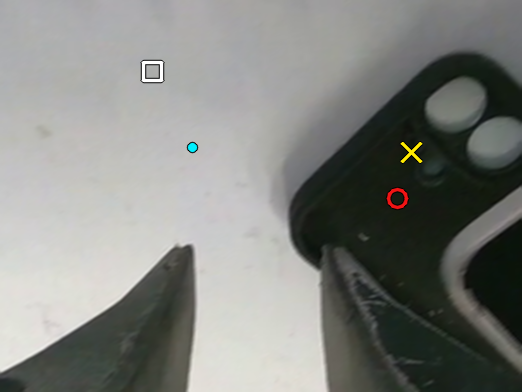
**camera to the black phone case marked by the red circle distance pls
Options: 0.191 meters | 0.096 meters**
0.191 meters

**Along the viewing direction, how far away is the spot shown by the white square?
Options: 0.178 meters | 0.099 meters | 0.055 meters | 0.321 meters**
0.178 meters

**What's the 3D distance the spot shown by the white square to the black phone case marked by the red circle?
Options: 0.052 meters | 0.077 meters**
0.077 meters

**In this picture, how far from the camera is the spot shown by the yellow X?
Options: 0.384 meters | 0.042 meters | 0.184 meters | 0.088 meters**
0.184 meters

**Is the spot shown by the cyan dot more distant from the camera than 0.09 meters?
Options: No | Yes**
Yes

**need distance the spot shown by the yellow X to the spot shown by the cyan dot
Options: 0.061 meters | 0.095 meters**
0.061 meters

